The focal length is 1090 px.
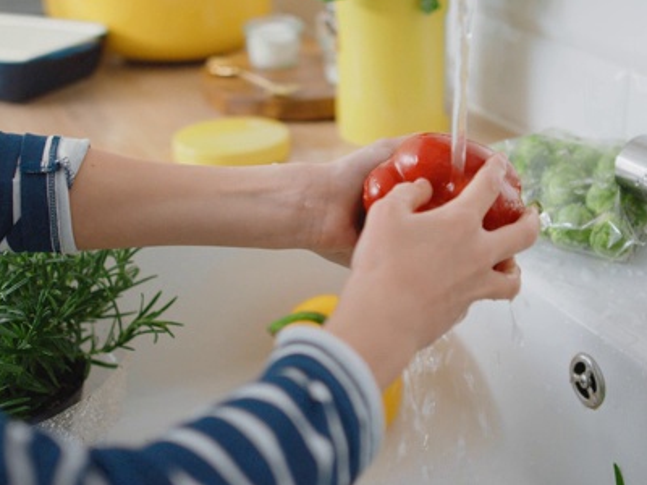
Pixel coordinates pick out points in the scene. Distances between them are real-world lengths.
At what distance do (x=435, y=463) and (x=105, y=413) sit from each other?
11.1 inches

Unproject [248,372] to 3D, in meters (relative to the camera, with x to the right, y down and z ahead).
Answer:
(-0.07, 0.12, 1.04)

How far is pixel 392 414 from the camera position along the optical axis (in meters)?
0.95

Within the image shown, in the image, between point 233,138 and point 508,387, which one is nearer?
point 508,387

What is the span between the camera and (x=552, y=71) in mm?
1087

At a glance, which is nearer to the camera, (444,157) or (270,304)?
(444,157)

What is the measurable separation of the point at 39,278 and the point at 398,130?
1.67 ft

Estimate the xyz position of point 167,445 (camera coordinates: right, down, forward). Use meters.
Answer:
(-0.06, 0.08, 0.45)

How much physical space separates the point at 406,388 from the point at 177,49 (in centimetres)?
69

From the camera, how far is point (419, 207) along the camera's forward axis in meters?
0.63

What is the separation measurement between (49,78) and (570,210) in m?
0.76

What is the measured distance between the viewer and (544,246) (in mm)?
884

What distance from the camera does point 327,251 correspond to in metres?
0.80

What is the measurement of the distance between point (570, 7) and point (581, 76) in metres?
0.07

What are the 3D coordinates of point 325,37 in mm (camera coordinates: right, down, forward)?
(3, -253, 1351)

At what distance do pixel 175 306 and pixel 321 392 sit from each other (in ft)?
1.90

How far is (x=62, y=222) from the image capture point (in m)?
0.75

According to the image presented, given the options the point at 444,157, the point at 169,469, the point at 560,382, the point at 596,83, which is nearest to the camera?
the point at 169,469

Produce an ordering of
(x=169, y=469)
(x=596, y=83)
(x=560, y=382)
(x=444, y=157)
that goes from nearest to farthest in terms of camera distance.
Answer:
1. (x=169, y=469)
2. (x=444, y=157)
3. (x=560, y=382)
4. (x=596, y=83)

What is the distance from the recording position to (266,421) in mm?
454

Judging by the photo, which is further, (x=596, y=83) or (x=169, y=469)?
(x=596, y=83)

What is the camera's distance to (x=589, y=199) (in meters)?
0.85

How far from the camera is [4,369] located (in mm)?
715
